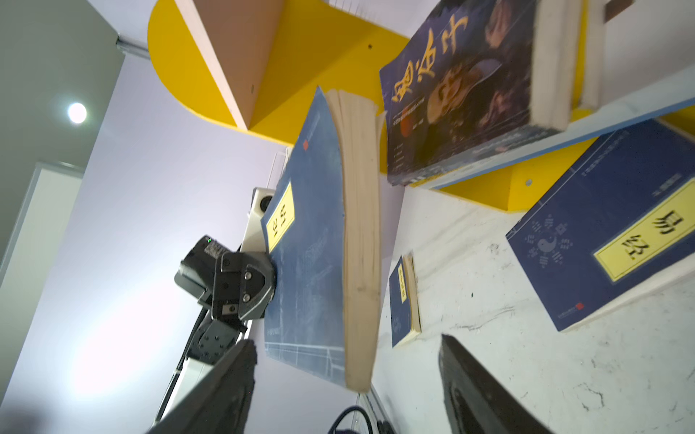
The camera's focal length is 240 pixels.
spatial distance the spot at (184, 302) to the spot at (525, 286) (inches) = 32.0
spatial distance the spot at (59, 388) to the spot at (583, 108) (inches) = 44.6
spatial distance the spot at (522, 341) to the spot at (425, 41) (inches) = 14.1
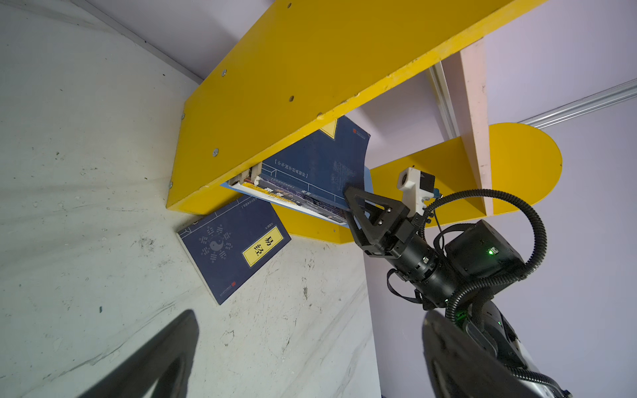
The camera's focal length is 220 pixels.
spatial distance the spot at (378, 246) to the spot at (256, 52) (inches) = 11.2
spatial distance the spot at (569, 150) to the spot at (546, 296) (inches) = 14.7
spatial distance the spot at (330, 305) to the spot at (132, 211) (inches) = 19.5
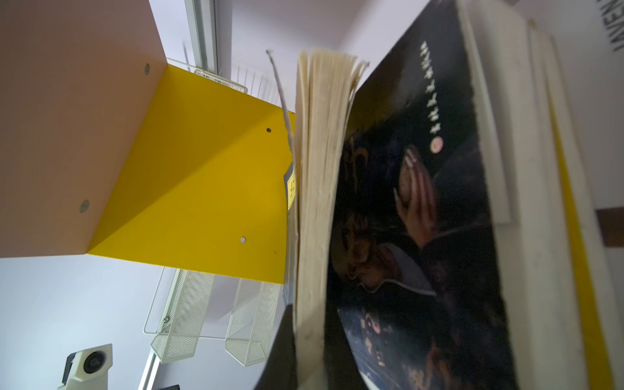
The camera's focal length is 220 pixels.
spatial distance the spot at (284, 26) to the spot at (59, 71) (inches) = 9.6
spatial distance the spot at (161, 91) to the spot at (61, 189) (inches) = 5.4
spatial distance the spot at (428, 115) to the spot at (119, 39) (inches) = 8.7
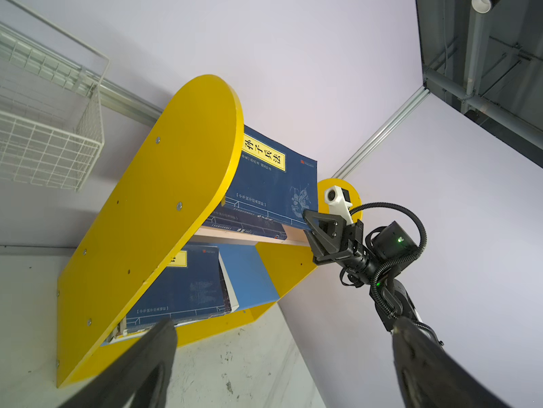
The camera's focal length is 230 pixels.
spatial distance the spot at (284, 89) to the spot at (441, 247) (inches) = 26.2
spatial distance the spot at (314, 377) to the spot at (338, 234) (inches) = 30.5
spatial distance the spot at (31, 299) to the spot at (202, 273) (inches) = 12.7
